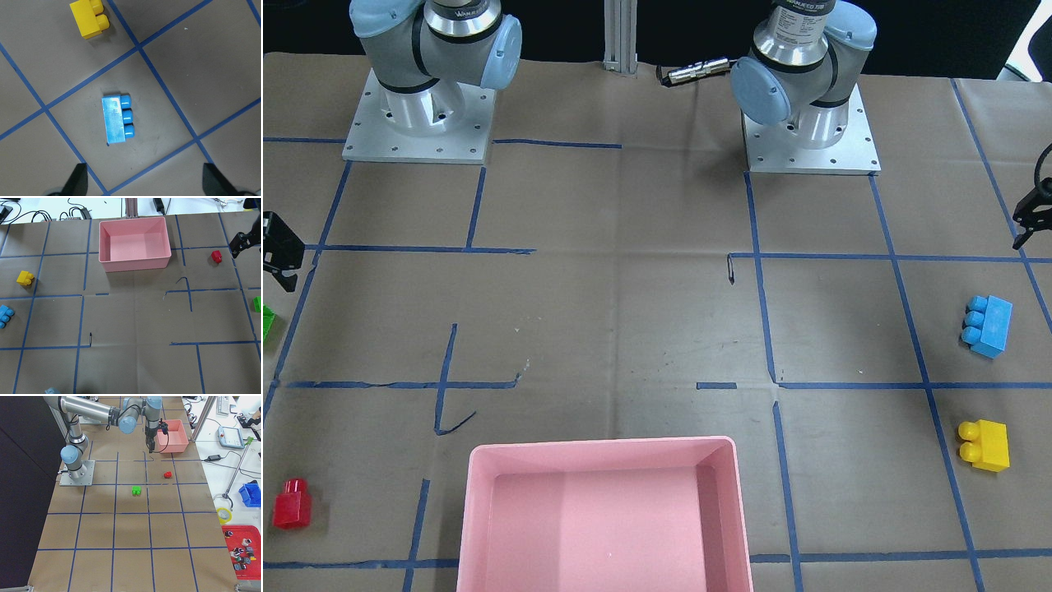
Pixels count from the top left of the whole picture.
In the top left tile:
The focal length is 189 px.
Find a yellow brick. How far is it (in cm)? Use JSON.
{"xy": [88, 18], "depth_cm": 35.3}
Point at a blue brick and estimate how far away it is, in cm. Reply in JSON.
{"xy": [118, 125], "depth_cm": 38.1}
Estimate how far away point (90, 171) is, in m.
0.428
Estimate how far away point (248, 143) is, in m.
0.424
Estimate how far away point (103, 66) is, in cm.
39.6
